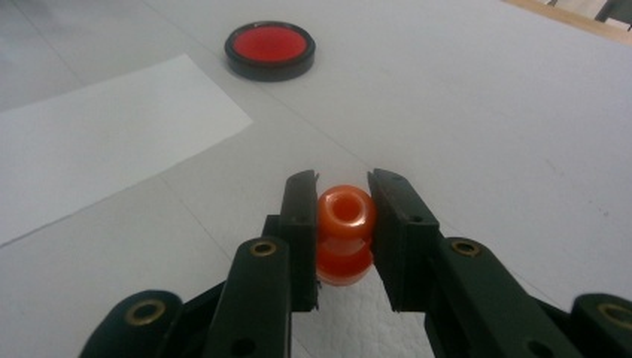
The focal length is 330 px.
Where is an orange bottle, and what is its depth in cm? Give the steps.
Pixel: (345, 205)
Endpoints: (344, 284), (347, 185)
Size in pixels = sqrt((347 - 344)**2 + (284 - 185)**2) = 99 px
Physical size ~ 2.9 cm
Depth = focal length * physical size / size in pixels = 330 * 2.9 / 99 = 9.7 cm
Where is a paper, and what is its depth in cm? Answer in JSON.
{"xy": [93, 139], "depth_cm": 19.2}
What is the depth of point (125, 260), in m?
0.146
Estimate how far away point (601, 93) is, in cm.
24.6
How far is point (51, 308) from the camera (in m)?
0.131
